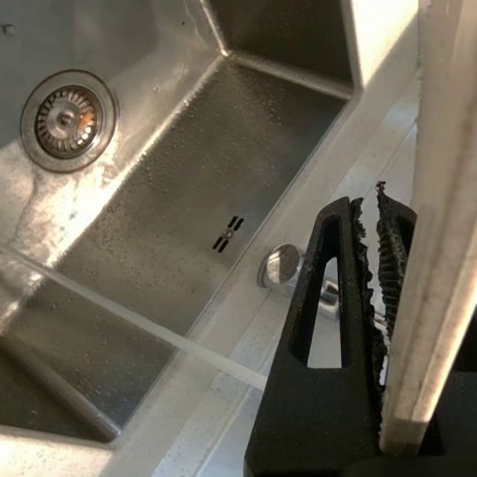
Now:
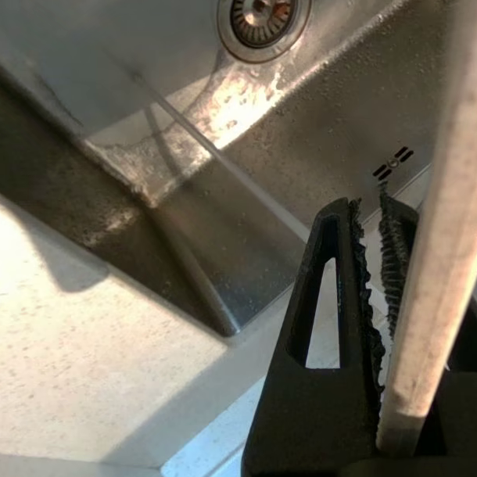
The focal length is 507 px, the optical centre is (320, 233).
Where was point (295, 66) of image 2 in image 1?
[114, 164]
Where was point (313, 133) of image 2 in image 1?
[147, 222]
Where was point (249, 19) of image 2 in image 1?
[56, 133]
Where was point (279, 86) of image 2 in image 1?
[103, 186]
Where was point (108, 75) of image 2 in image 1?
out of view
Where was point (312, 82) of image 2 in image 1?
[135, 174]
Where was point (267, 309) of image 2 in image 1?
[144, 401]
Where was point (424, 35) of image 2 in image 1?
[229, 111]
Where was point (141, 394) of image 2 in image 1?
out of view
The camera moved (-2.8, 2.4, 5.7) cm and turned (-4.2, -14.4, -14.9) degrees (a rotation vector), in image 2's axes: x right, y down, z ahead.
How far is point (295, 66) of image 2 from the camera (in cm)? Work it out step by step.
In image 1: (114, 164)
Lens distortion: small
Without the rotation = (114, 164) rotated by (4.2, 14.4, 14.9) degrees = (276, 99)
Disparity in y = 99 - 66 = 33 px
Pixels from centre = 99 - 233 = -134 px
Depth = (focal length * move down - pixels from centre * move ahead) / disparity = (507 * 2.4 - (-134) * 5.7) / 33 = (1216.8 - (-763.8)) / 33 = 1980.6 / 33 = 60.0 cm
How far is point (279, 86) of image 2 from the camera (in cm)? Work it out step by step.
In image 1: (103, 186)
Lens distortion: small
Without the rotation = (103, 186) rotated by (4.2, 14.4, 14.9) degrees = (261, 117)
Disparity in y = 117 - 86 = 31 px
Pixels from centre = 117 - 233 = -116 px
Depth = (focal length * move down - pixels from centre * move ahead) / disparity = (507 * 2.4 - (-116) * 5.7) / 31 = (1216.8 - (-661.2)) / 31 = 1878 / 31 = 60.6 cm
